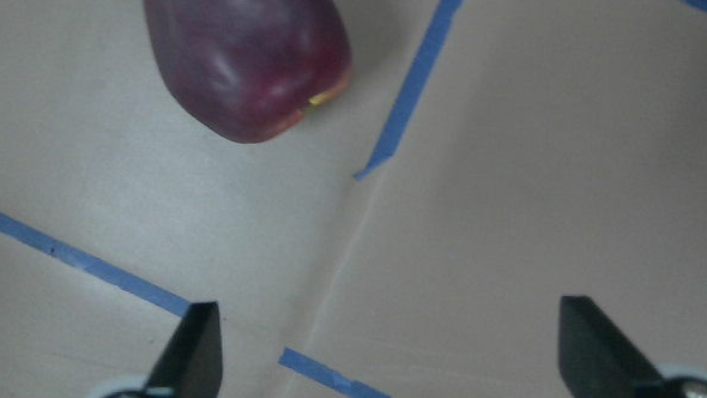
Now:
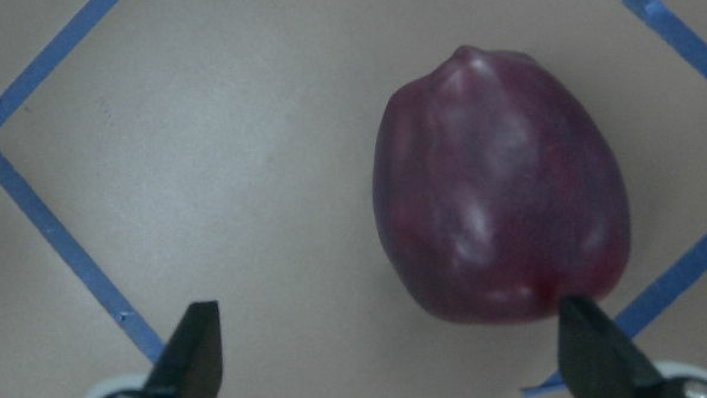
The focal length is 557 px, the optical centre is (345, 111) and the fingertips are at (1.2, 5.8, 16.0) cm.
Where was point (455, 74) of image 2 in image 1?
out of view
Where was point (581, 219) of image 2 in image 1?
[289, 31]
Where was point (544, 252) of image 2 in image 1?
[274, 62]
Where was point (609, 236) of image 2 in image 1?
[315, 35]
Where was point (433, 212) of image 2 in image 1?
[189, 67]
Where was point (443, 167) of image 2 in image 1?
[185, 32]
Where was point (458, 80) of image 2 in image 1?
out of view
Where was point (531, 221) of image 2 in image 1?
[253, 45]
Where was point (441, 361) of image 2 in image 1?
[284, 180]
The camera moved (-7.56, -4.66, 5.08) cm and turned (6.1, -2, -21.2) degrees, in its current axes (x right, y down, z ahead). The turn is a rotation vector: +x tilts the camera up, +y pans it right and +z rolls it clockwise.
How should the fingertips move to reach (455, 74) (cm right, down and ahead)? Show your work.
In image 1: out of view, so can't triangulate
Depth ≈ 18.4 cm
Right of the camera = (x − centre x) × depth / focal length = (455 − 345) × 18.4 / 557 = 3.6 cm
Down from the camera = (y − centre y) × depth / focal length = (74 − 111) × 18.4 / 557 = -1.2 cm
Offset = (right, down, depth) − fingertips = (3.6, -1.2, 18.4) − (1.2, 5.8, 16.0) = (2.4, -7.0, 2.4) cm
Between the fingers? no
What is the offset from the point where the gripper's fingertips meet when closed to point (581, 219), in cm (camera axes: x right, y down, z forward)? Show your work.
In image 1: (289, 31)
Lens distortion: small
Without the rotation = (289, 31) rotated by (-6.1, 2, 21.2) degrees = (330, 79)
Shift in x = 330 − 581 = -251 px
Pixels from centre = 330 − 345 = -15 px
Depth = (focal length × move right − pixels from centre × move ahead) / shift = (557 × (-7.56) − (-15) × 5.08) / (-251) = (-4210.92 − (-76.2)) / (-251) = -4134.72 / (-251) = 16.5 cm
Right of the camera = (x − centre x) × depth / focal length = (581 − 345) × 16.5 / 557 = 7.0 cm
Down from the camera = (y − centre y) × depth / focal length = (219 − 111) × 16.5 / 557 = 3.2 cm
Offset = (right, down, depth) − fingertips = (7.0, 3.2, 16.5) − (1.2, 5.8, 16.0) = (5.8, -2.6, 0.5) cm
Between the fingers? no
